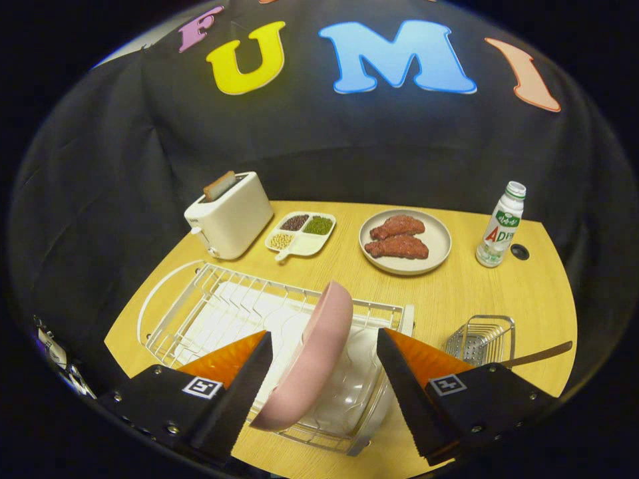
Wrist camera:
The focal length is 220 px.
front-most of the point at (377, 378), the point at (182, 280): the point at (377, 378)
the point at (346, 192) compared to the point at (450, 285), nearer: the point at (450, 285)
range to the point at (467, 132): 39 centimetres
range to the point at (405, 229): 48 centimetres
camera-to-point at (203, 237) distance: 48 centimetres
line length the point at (405, 229) to the point at (203, 237): 48 centimetres
Distance (the point at (467, 132), the point at (377, 378)): 62 centimetres
